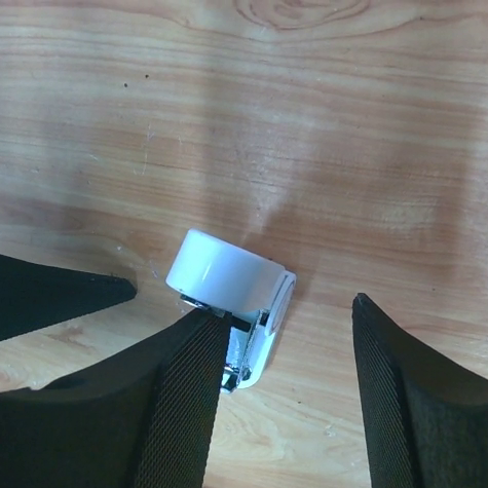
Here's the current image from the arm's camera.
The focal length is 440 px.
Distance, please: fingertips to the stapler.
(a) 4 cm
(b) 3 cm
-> a
